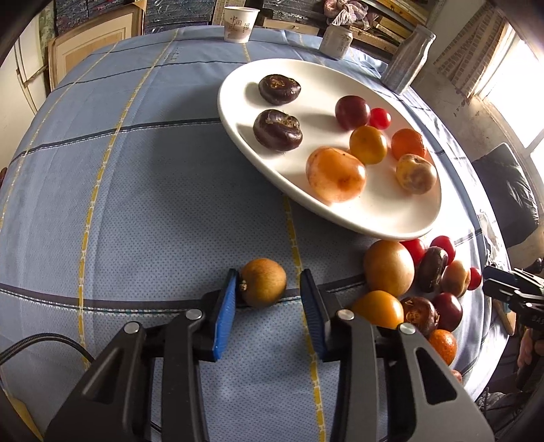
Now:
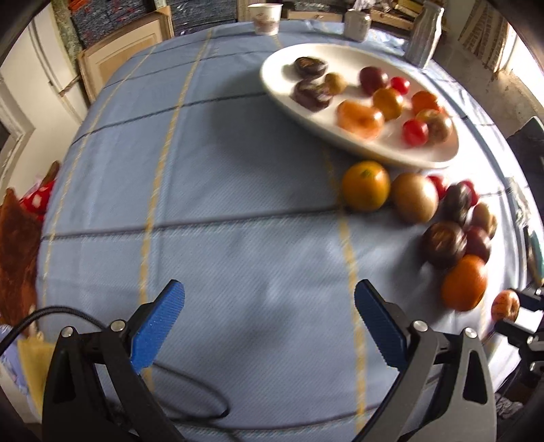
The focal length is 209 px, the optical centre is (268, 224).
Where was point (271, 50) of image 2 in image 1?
[237, 61]
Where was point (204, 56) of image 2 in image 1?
[161, 61]
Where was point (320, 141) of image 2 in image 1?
[283, 195]
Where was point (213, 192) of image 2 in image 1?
[147, 266]
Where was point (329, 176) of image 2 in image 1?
[291, 246]
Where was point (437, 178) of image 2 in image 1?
[415, 241]
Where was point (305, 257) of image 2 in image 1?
[260, 352]
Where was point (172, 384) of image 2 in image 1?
out of view
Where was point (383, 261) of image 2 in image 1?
hidden
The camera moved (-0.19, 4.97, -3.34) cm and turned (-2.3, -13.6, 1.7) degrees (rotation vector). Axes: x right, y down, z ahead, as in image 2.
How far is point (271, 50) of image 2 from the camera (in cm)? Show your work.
Match in image 1: (237, 61)
Lens distortion: too large to triangulate
Depth by eye ≈ 28.5 cm
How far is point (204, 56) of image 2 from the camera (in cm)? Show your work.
Match in image 1: (161, 61)
Lens distortion: too large to triangulate
Depth by eye ≈ 28.6 cm
